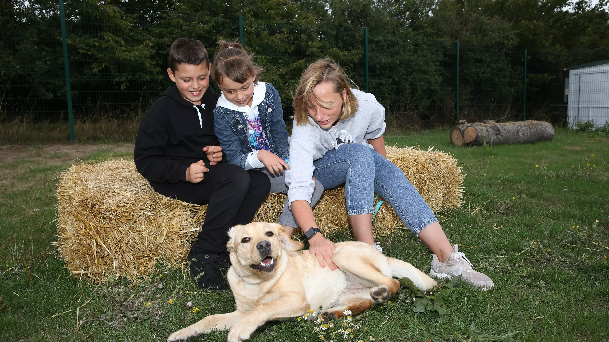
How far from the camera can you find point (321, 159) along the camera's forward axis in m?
3.37

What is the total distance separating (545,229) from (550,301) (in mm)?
1347

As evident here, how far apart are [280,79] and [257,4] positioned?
5582mm

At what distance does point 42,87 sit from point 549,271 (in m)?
10.4

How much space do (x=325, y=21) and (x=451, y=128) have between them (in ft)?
24.6

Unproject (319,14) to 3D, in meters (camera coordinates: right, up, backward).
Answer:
(0.68, 7.04, -17.64)

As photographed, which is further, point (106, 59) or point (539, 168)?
point (106, 59)

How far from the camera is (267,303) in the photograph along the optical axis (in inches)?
91.1

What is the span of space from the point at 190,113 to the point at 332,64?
1.28m

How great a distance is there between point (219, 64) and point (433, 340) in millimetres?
2425

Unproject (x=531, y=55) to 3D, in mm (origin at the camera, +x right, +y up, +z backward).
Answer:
(9472, 4813, -16328)

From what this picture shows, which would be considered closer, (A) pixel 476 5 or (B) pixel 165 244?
(B) pixel 165 244

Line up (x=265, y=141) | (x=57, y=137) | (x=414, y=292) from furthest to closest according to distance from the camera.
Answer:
(x=57, y=137) → (x=265, y=141) → (x=414, y=292)

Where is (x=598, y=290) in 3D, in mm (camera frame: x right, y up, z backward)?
(1899, -777, -2531)

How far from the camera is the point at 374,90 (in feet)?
41.6

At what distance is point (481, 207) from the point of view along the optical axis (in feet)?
14.6

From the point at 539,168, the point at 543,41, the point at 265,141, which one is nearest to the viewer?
the point at 265,141

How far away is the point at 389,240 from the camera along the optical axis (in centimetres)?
381

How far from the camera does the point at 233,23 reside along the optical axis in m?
10.3

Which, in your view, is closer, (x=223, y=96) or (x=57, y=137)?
(x=223, y=96)

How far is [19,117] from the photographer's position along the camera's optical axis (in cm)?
857

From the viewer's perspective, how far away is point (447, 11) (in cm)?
1962

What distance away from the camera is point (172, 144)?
11.0 feet
